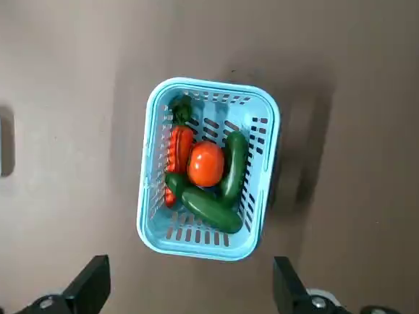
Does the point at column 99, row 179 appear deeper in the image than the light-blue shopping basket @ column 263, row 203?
Yes.
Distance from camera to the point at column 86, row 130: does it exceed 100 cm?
No.
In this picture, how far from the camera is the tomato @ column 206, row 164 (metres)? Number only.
0.502
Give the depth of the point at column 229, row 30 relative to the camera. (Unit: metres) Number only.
0.538
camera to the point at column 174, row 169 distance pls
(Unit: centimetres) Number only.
54.2
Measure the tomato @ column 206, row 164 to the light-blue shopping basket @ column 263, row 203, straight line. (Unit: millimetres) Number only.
125
